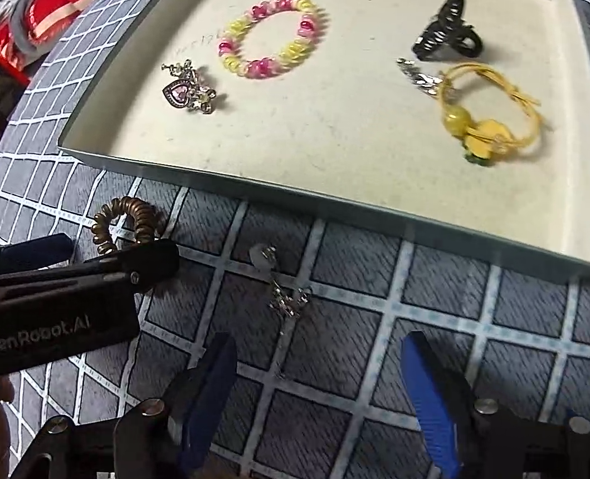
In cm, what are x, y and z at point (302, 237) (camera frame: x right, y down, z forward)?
(0.3, -0.1, 15.0)

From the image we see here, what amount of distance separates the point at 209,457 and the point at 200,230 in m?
0.111

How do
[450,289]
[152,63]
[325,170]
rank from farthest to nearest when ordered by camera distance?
[152,63]
[325,170]
[450,289]

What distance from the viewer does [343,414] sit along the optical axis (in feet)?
0.408

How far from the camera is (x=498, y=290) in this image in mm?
120

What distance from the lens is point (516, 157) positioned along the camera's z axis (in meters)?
0.129

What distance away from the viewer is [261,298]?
148mm

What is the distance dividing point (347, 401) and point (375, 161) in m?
0.103

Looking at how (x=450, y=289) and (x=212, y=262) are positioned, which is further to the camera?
(x=212, y=262)

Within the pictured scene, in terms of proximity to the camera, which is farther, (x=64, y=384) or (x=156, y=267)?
(x=64, y=384)

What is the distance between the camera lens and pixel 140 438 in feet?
0.210

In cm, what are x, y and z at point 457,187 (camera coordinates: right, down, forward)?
(6.9, -2.3, 13.4)

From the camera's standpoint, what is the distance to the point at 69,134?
7.28 inches

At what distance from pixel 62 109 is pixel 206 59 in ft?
0.578

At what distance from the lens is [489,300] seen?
12.0 centimetres

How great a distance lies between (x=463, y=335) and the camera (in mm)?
119

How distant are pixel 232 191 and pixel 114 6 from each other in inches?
14.15
